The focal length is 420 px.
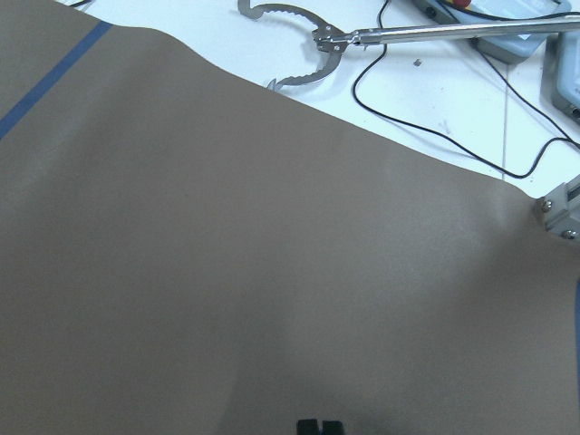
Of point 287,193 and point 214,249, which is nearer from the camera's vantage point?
point 214,249

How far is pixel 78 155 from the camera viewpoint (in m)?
0.270

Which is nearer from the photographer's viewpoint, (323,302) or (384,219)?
(323,302)

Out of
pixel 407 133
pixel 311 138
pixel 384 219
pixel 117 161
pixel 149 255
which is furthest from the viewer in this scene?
pixel 407 133

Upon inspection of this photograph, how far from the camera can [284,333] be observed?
243mm

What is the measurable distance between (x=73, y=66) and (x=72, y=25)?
0.151 feet

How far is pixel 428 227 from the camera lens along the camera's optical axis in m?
0.313

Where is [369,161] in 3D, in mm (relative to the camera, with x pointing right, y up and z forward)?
(62, 46, 333)

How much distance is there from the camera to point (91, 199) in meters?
0.256

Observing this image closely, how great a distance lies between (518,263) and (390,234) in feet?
0.340

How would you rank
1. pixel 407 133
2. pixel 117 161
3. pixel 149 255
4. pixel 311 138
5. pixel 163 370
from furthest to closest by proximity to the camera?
1. pixel 407 133
2. pixel 311 138
3. pixel 117 161
4. pixel 149 255
5. pixel 163 370

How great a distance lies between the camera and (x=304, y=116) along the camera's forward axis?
1.119ft

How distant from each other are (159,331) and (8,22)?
0.266 meters

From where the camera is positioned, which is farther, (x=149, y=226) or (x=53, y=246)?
(x=149, y=226)

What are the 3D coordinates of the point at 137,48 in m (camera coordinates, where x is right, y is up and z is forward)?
(-0.121, 0.135, 0.331)

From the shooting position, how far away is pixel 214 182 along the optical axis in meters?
0.285

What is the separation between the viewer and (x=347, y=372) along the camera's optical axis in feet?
0.788

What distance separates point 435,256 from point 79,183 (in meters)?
0.242

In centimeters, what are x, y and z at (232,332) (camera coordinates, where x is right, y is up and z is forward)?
(-3.2, -6.3, 23.6)

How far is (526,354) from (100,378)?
0.846 ft

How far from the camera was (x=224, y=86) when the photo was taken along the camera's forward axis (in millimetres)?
335

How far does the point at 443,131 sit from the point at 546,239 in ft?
0.751

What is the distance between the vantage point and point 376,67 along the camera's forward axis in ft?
1.791
